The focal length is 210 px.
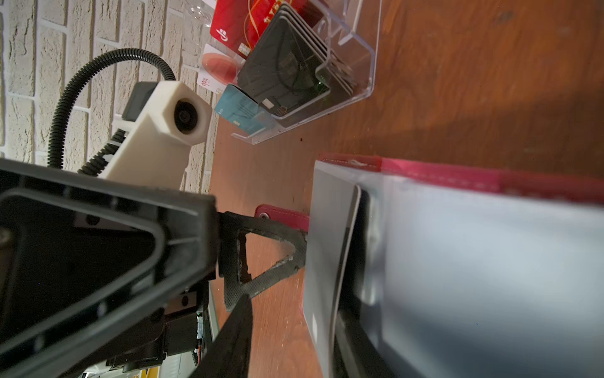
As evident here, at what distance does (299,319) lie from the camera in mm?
154

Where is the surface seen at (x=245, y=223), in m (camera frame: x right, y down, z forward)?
(-0.033, 0.027, 0.157)

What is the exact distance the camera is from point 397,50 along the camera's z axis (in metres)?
0.104

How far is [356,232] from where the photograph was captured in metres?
0.089

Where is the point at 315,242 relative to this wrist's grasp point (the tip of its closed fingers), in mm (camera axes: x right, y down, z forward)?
(15, -22, 16)

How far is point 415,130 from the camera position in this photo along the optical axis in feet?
0.301

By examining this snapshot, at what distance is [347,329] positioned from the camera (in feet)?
0.235

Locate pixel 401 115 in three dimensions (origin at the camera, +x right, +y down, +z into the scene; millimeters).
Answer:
(52, -30, 98)

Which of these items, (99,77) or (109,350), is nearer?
(109,350)

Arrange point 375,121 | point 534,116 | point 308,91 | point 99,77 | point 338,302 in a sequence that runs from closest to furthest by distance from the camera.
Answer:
point 534,116 → point 338,302 → point 375,121 → point 308,91 → point 99,77

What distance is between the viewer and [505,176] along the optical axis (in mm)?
63

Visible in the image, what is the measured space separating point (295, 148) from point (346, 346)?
0.461 feet

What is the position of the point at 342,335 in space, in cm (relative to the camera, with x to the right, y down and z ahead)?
(1.8, 4.8, 7.3)

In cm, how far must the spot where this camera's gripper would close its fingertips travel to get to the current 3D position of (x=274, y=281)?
4.8

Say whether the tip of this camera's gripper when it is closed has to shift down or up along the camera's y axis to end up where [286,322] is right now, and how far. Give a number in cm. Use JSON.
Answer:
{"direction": "down", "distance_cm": 5.2}

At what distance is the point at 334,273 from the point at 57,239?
10.1cm

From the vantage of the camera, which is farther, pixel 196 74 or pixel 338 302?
pixel 196 74

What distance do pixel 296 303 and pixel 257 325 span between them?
8.8cm

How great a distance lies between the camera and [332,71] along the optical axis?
4.20 inches

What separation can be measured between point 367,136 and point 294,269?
88 mm

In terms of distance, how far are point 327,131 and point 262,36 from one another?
0.066 meters

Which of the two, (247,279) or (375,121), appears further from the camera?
(247,279)

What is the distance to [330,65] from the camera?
0.340 ft

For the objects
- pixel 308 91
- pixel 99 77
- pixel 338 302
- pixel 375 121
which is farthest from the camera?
pixel 99 77

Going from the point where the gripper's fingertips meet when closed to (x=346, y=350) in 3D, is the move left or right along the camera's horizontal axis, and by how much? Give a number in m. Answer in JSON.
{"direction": "right", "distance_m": 0.019}

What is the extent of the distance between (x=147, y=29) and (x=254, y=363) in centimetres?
71.2

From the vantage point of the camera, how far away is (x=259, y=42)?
4.91 inches
